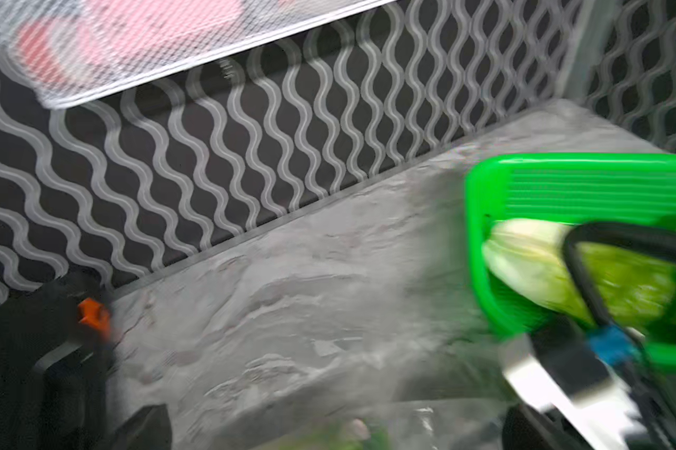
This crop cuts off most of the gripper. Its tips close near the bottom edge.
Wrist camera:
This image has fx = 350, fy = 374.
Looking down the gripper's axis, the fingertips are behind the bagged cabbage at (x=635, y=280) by 229 millimeters.
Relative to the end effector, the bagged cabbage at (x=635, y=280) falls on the right.
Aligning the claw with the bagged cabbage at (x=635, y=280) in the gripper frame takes 296 millimeters right and 115 millimeters down.
